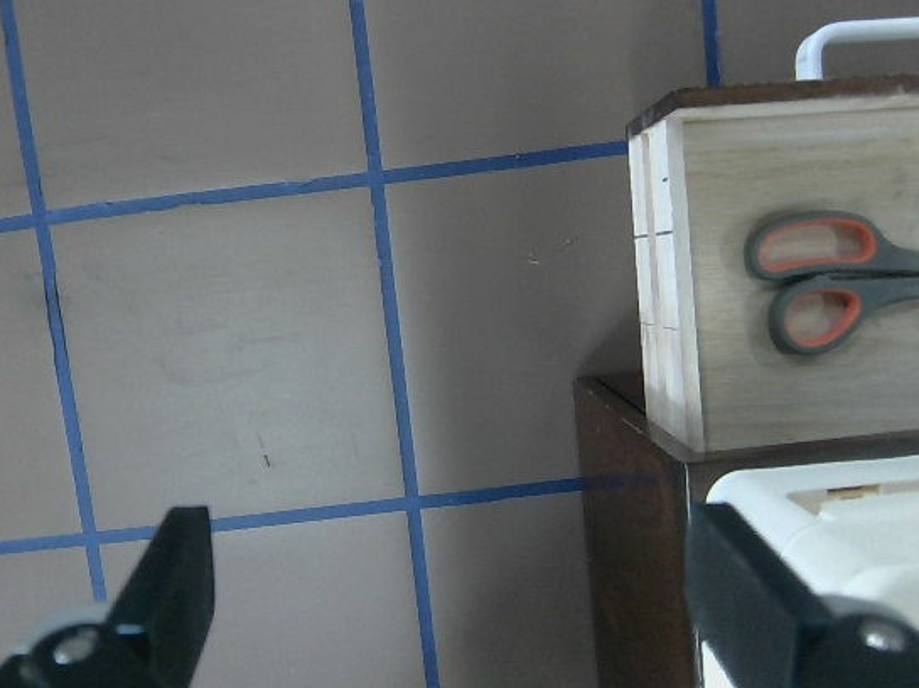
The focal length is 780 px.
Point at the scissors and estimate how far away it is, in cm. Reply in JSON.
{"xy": [835, 262], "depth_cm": 42.5}
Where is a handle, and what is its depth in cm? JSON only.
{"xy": [815, 312], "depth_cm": 43.2}
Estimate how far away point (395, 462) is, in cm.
56.5
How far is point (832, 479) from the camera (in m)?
0.358
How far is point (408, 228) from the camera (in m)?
0.556
